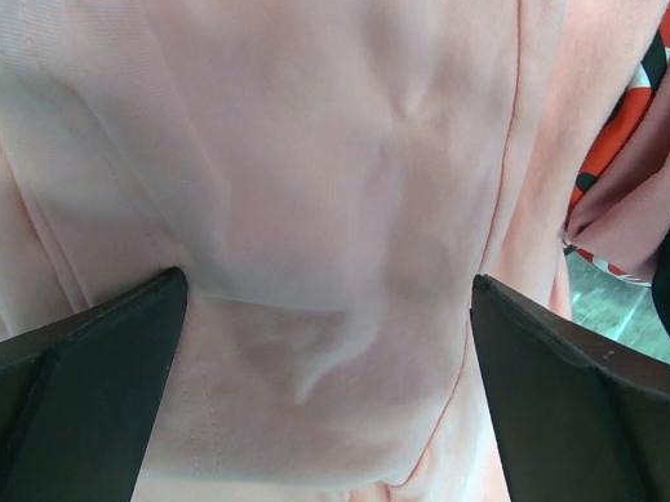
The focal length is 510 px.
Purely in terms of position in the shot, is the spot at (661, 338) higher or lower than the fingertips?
Lower

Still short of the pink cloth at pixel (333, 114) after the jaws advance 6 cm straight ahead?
No

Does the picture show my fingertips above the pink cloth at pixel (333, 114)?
No

